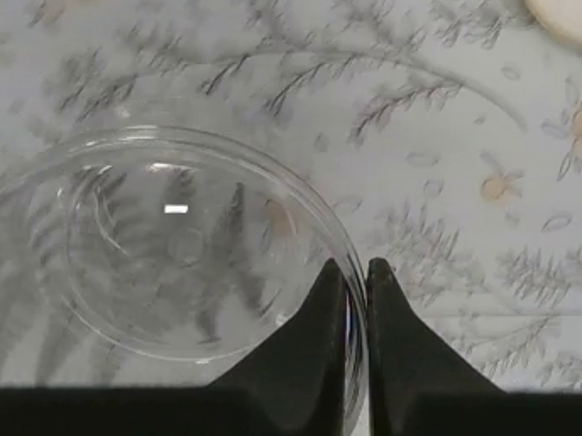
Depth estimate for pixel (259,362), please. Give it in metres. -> Approximately 0.089 meters
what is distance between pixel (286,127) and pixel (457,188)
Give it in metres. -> Approximately 0.065 meters
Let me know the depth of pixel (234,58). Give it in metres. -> Approximately 0.217 meters
